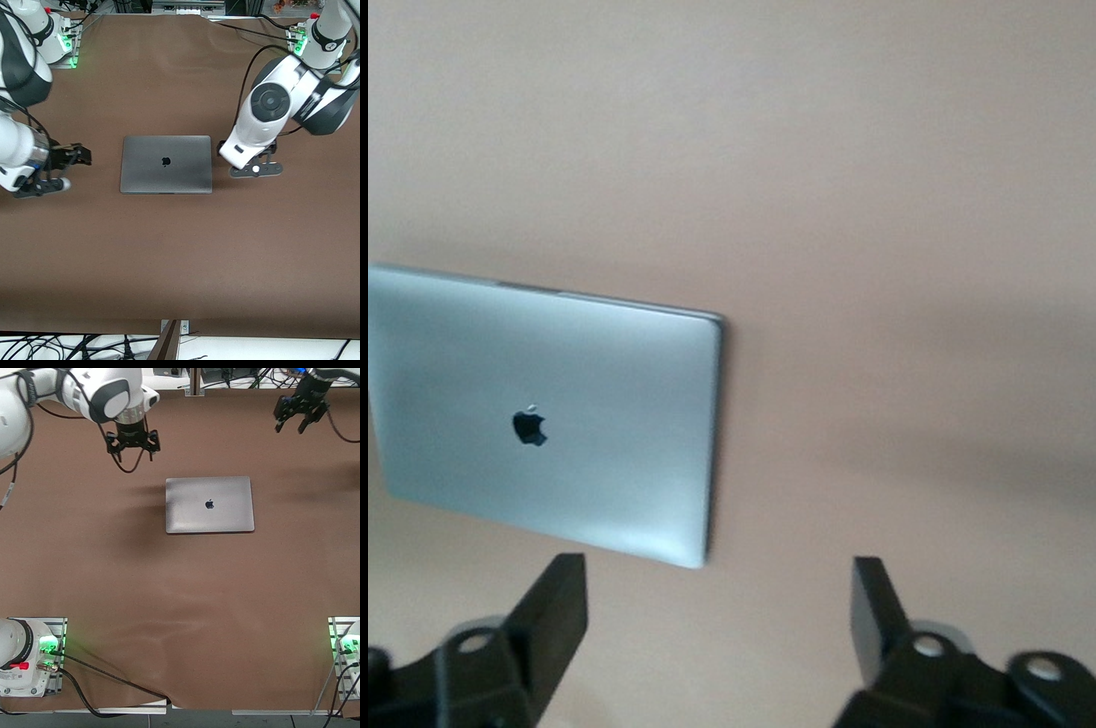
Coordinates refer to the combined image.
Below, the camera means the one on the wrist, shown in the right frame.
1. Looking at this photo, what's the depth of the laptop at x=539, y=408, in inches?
About 18.5 in.
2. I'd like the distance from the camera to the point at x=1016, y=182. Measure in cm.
About 34.5 cm.
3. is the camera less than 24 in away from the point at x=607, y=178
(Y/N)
Y.
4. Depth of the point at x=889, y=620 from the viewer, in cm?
About 11.8 cm.
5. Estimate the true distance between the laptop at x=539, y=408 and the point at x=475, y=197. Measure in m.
About 0.165 m.
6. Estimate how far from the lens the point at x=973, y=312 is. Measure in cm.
About 37.1 cm.
